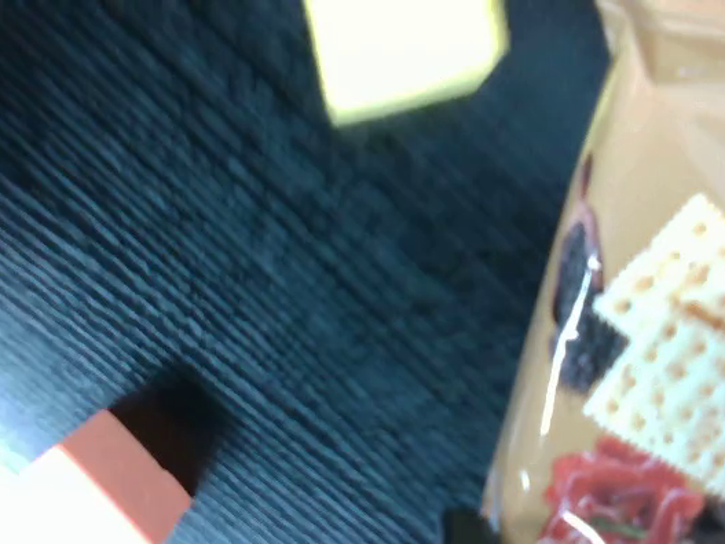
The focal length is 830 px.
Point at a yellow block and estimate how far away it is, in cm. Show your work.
Position in the image: (391, 55)
Edge pixels: (318, 61), (497, 61)
Span in pixels = 497 − 318 = 179 px
Real span ≈ 3.7 cm
Depth = focal length × real span / span in pixels = 830 × 3.7 / 179 = 17.2 cm
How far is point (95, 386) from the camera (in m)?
0.23
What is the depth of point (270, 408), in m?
0.23
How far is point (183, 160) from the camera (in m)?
0.21
